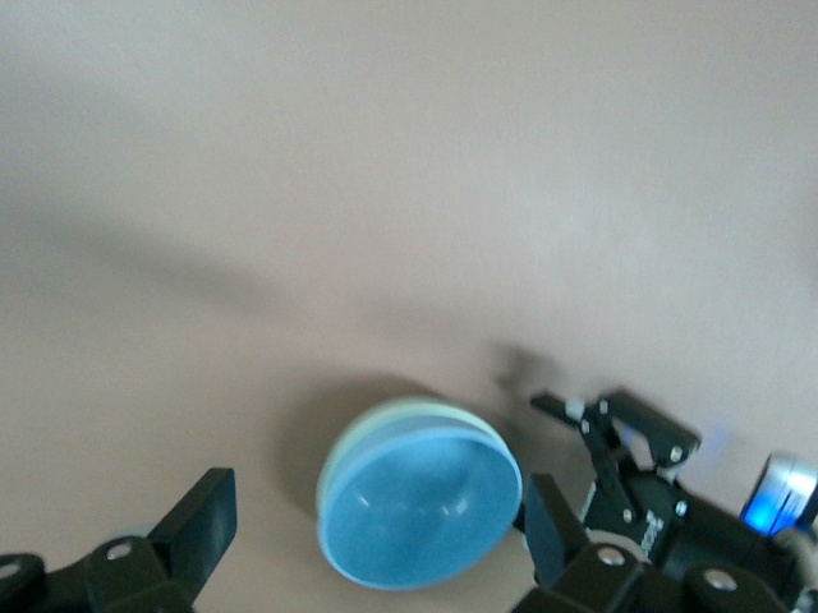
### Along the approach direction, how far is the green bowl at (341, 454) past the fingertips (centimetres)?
Around 14.4 cm forward.

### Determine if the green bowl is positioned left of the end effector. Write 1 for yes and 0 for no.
1

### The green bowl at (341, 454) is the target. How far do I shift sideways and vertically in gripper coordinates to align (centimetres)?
You'd move 3.5 cm left and 4.0 cm down.

